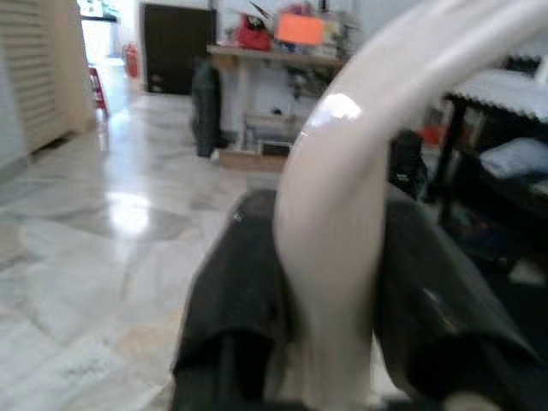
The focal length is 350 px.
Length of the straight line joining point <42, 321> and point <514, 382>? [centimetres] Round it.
approximately 125 centimetres

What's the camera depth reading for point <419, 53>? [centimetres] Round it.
approximately 9 centimetres

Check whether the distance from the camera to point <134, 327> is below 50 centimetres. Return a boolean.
false

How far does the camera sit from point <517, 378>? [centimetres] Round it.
approximately 8 centimetres

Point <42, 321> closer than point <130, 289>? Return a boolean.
true

